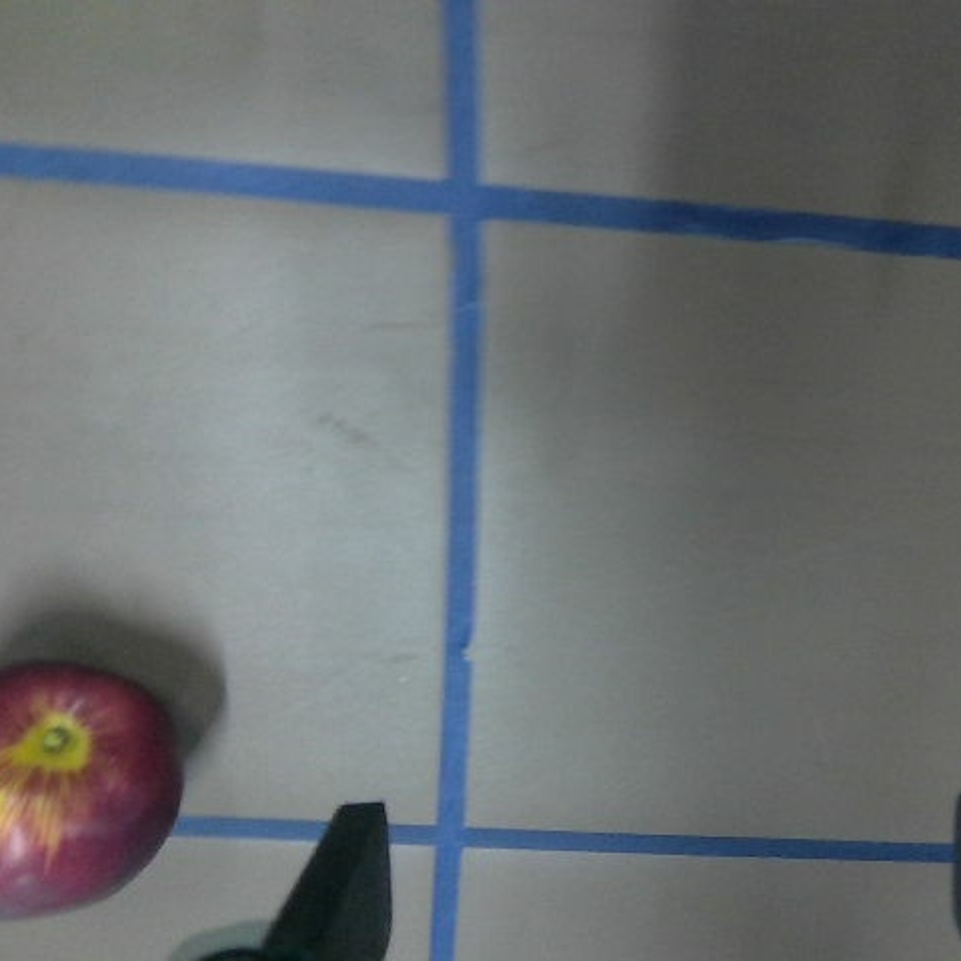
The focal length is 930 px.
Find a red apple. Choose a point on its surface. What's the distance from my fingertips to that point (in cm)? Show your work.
Where the fingertips would meet: at (666, 817), depth: about 16.0 cm
Red apple: at (65, 771), depth: about 27.3 cm
Forward = object depth - fingertip depth = 27.3 - 16.0 = 11.3 cm
Right of the fingertips: about -16.8 cm
Down from the fingertips: about 2.7 cm
Straight-line distance = sqrt(forward^2 + right^2 + down^2) = sqrt(11.3^2 + (-16.8)^2 + 2.7^2) = 20.4 cm
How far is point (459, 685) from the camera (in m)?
0.333
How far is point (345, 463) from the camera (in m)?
0.301
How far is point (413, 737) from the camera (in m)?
0.339
